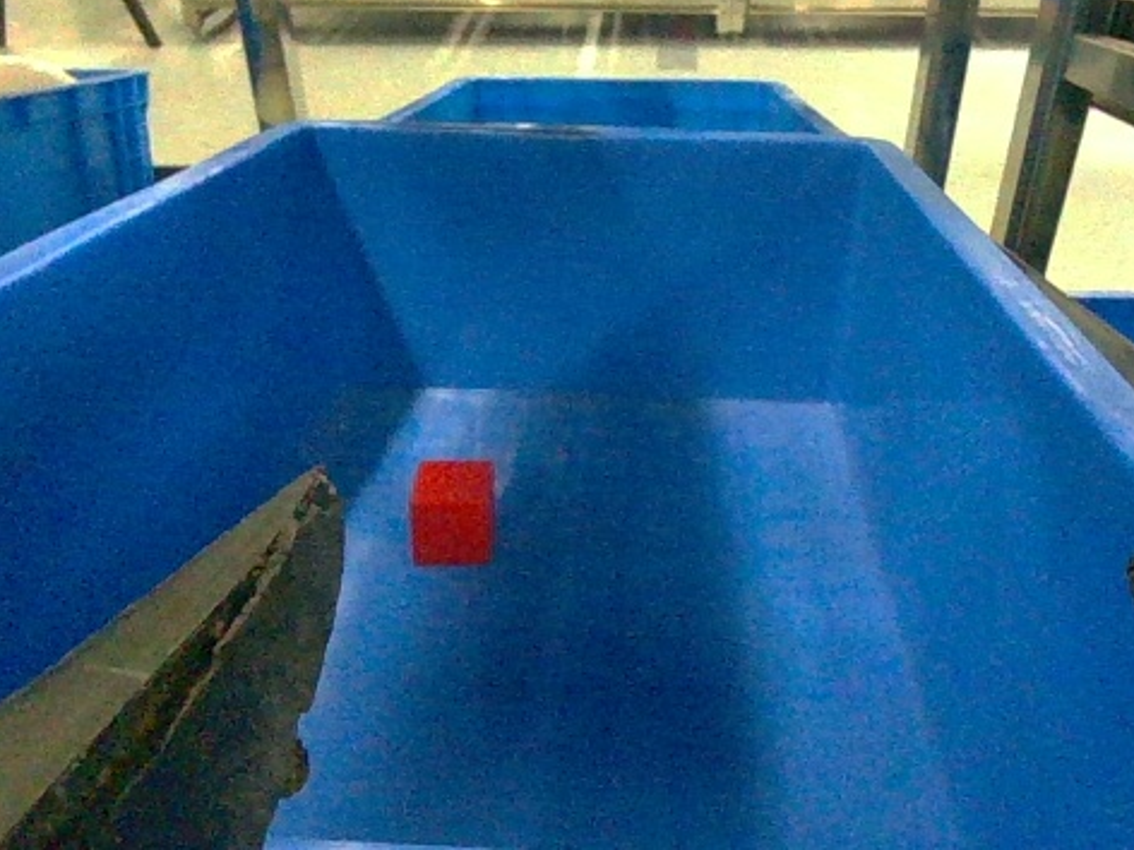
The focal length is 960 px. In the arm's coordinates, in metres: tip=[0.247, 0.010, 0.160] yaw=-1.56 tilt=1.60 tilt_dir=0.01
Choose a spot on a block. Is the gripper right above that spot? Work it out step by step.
Block: pixel (452, 515)
Where the gripper would land: below the image
Gap right in the image ≈ -0.100 m
Gap up in the image ≈ 0.254 m
Image right, in the arm's axes = (cos(yaw), sin(yaw)) = (cos(-1.56), sin(-1.56)) = (0.011, -1.000)
Image up, in the arm's axes = (-sin(yaw), cos(yaw)) = (1.000, 0.011)
Move = gap right × image right + gap up × image up = -0.100 × (0.011, -1.000) + 0.254 × (1.000, 0.011) = (0.253, 0.103) m
Target = tip + move = (0.247, 0.010) + (0.253, 0.103) = (0.500, 0.113) m
Length of the move = √(0.253² + 0.103²) = 0.273 m
Lined up (within 0.02 m)? 0.273 ≥ 0.02, so no
